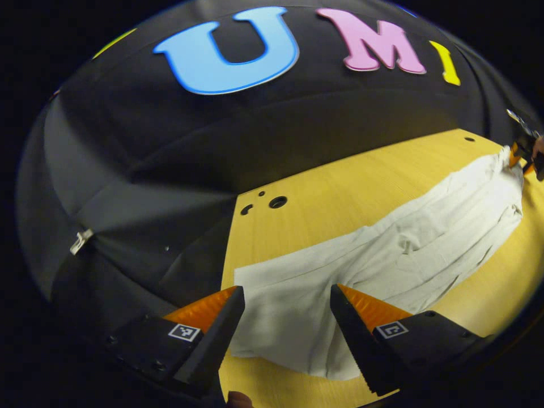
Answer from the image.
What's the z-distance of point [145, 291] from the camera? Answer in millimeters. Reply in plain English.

In camera coordinates, point [145, 291] has a depth of 404 millimeters.

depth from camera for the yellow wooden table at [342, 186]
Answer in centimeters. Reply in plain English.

From where the picture was taken, the yellow wooden table at [342, 186] is about 45.9 centimeters away.

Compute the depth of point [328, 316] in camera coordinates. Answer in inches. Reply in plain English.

Point [328, 316] has a depth from the camera of 7.3 inches.

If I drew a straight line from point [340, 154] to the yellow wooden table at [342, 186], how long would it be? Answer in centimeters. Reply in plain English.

The Euclidean distance from point [340, 154] to the yellow wooden table at [342, 186] measures 16.1 centimeters.

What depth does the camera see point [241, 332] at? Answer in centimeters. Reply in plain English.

In camera coordinates, point [241, 332] has a depth of 20.4 centimeters.

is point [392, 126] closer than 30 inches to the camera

yes

